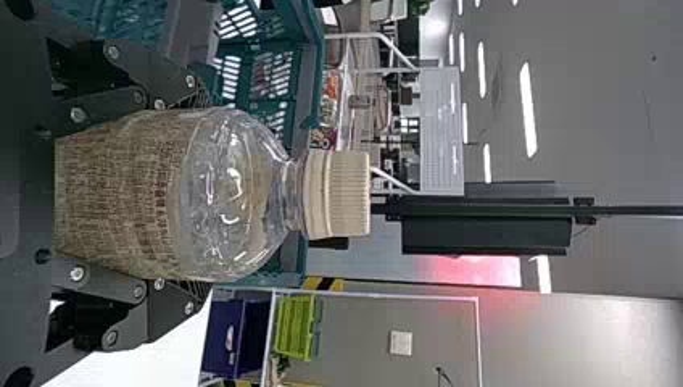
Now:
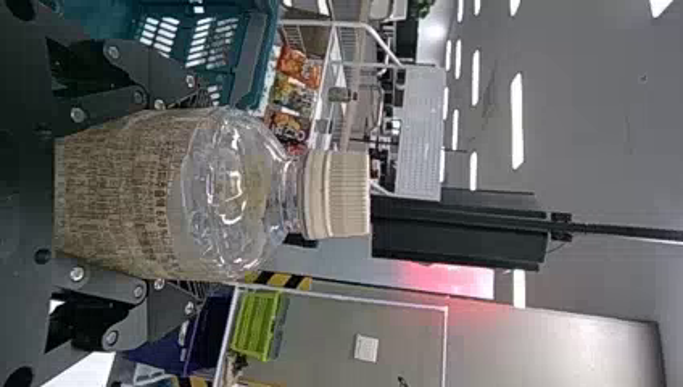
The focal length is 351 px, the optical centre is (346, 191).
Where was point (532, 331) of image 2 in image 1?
[560, 315]
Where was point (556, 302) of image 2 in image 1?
[584, 286]
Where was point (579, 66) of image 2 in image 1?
[587, 51]
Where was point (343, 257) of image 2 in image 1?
[372, 256]
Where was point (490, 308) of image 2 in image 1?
[519, 296]
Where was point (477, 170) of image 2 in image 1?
[491, 161]
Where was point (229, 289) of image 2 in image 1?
[268, 295]
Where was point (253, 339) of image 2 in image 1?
[294, 341]
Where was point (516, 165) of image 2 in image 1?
[530, 153]
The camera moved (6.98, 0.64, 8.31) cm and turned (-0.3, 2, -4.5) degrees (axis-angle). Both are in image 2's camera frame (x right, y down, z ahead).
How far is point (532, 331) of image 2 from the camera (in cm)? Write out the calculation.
In image 1: (560, 315)
Lens distortion: small
Corrected for the turn = (560, 315) rotated by (0.3, -2, 4.5) degrees = (533, 326)
Parallax in y = 326 - 331 = -5 px, too small to triangulate
Depth by eye ~ 193.5 cm
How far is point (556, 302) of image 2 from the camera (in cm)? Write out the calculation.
In image 1: (584, 286)
Lens distortion: small
Corrected for the turn = (584, 286) rotated by (0.3, -2, 4.5) degrees = (558, 299)
Parallax in y = 299 - 302 = -3 px, too small to triangulate
Depth by eye ~ 287.2 cm
